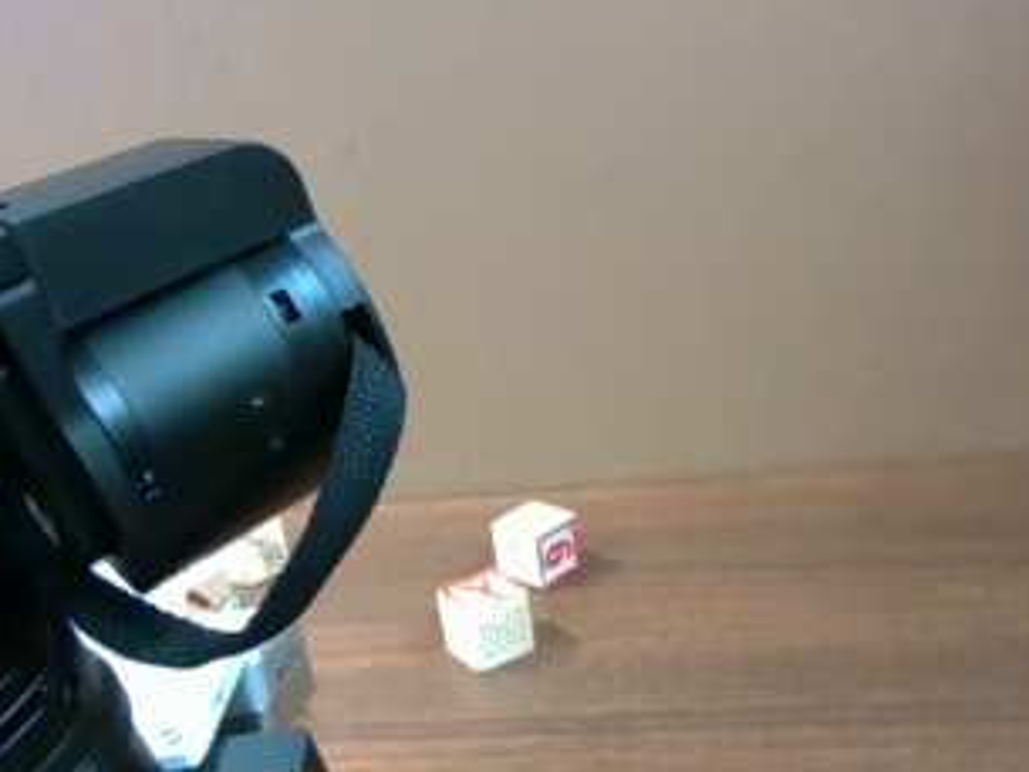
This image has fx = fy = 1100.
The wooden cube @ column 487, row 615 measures 1.6 inches across.
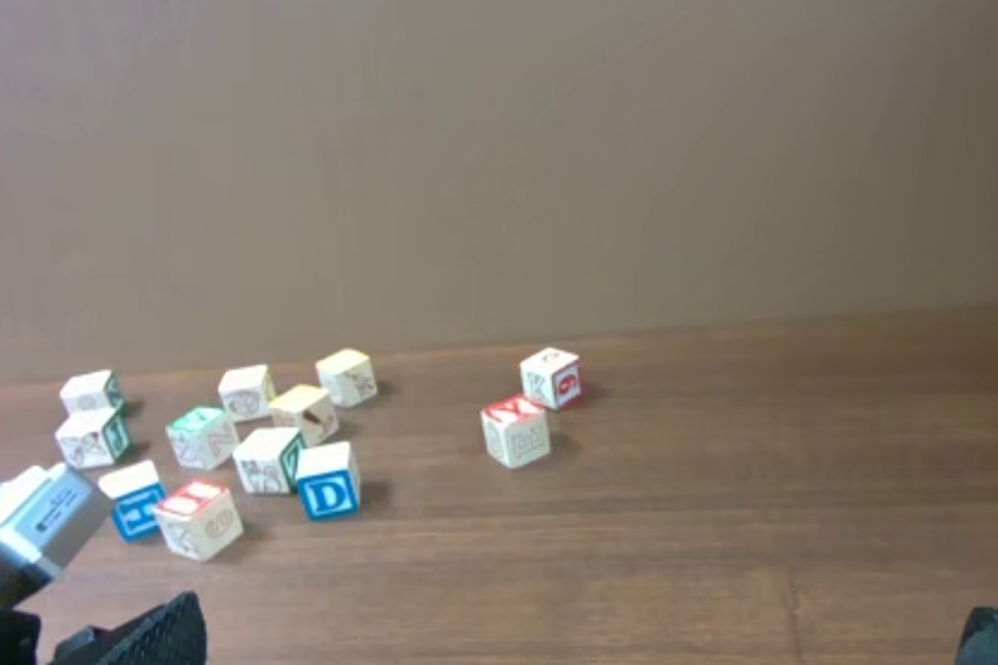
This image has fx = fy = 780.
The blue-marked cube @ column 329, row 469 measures 1.4 inches across.
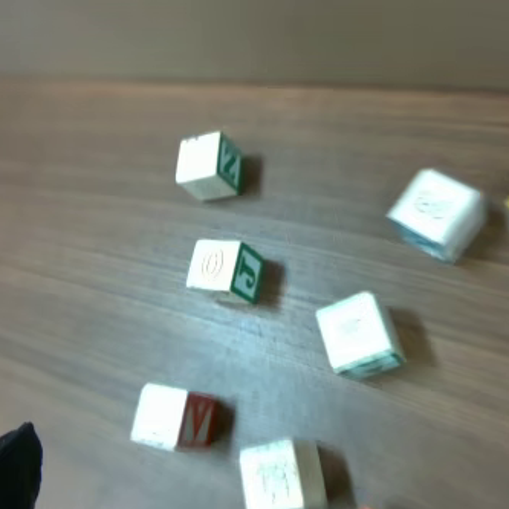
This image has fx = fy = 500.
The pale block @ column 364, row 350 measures 1.3 inches across.
